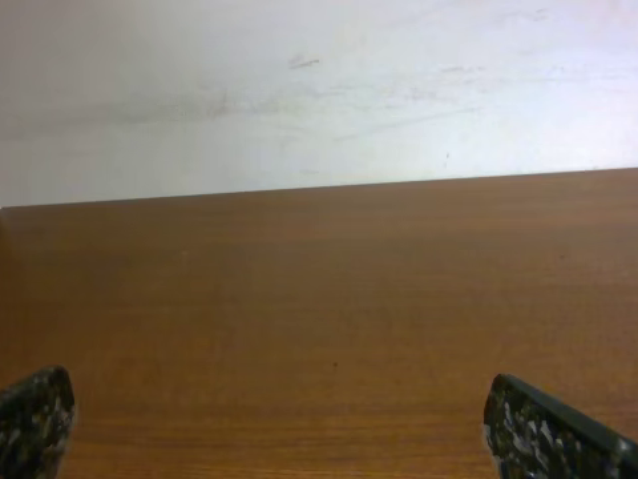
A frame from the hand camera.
the surface at (270,85)-the surface at (96,310) closer to camera - The surface at (96,310)
camera depth of the surface at (178,224) - 56.8 cm
lens-to-surface at (600,438) distance - 7.0 cm
distance from camera to the surface at (630,411) - 28.6 cm
nearest pick (the surface at (84,397), the surface at (148,233)) - The surface at (84,397)
the surface at (600,438) to the surface at (270,85) straight line - 55.8 cm
